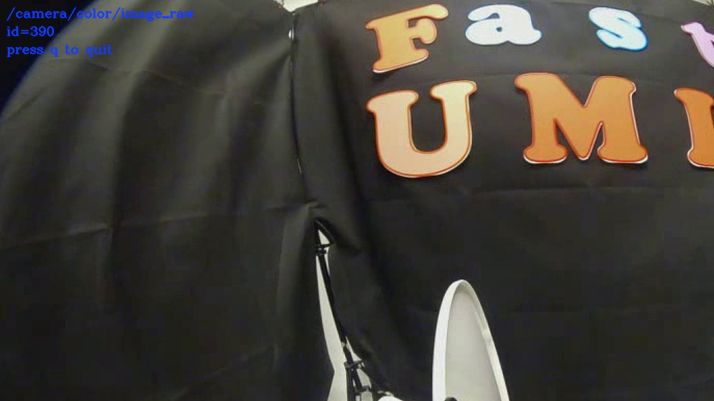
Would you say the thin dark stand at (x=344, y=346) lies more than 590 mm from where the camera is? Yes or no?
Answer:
yes
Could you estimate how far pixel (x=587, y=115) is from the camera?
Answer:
approximately 836 mm
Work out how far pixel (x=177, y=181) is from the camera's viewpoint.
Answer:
approximately 815 mm
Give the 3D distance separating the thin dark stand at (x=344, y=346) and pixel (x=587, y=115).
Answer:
approximately 1296 mm
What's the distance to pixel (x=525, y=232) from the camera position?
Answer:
approximately 908 mm
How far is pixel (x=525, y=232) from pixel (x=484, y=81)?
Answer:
approximately 574 mm
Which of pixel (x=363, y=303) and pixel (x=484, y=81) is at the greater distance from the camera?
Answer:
pixel (x=363, y=303)
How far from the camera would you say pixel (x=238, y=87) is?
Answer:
approximately 1064 mm
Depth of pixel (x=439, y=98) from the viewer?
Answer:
approximately 1053 mm
